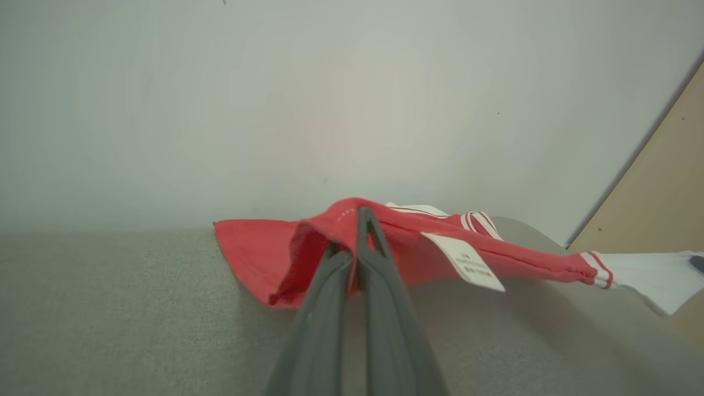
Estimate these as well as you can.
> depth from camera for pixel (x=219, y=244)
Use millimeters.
About 297 millimeters from the camera.
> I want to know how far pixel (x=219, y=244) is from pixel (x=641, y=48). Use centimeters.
113.8 centimeters or so.
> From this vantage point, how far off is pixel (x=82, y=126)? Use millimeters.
It's 334 millimeters away.
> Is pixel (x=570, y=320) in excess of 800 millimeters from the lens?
No
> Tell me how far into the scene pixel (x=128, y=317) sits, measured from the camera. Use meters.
I'd say 0.197 meters.
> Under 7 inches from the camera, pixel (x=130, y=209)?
No
